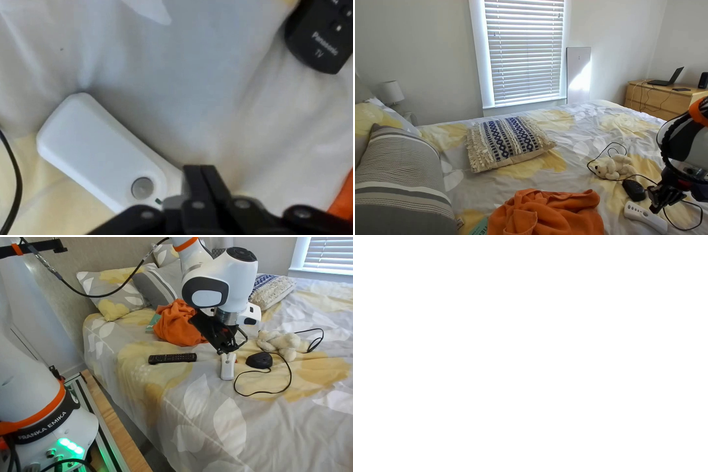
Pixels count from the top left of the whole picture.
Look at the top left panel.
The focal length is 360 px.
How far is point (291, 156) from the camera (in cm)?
27.1
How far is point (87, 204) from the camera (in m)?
0.246
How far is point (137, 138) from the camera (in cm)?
22.9
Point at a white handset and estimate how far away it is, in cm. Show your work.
Location: (94, 139)
Edges: (86, 189), (132, 134)
Apparent size = √((132 - 86)² + (189 - 134)²) = 72 px
Physical size ≈ 4.4 cm
Depth = focal length × physical size / apparent size = 360 × 4.4 / 72 = 22.0 cm
